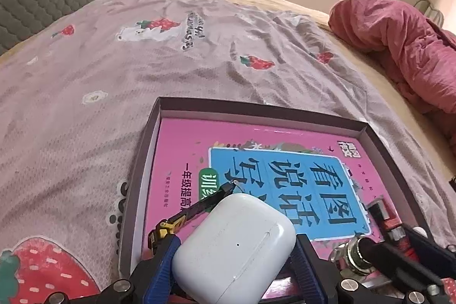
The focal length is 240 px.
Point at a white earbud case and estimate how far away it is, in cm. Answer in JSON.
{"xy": [238, 260], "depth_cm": 9.6}
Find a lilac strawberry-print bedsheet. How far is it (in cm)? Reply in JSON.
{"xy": [127, 87], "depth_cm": 29.9}
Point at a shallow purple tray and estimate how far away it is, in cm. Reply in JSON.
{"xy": [261, 110], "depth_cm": 28.8}
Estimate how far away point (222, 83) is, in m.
0.355
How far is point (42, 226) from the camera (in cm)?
15.5
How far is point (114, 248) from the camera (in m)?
0.167
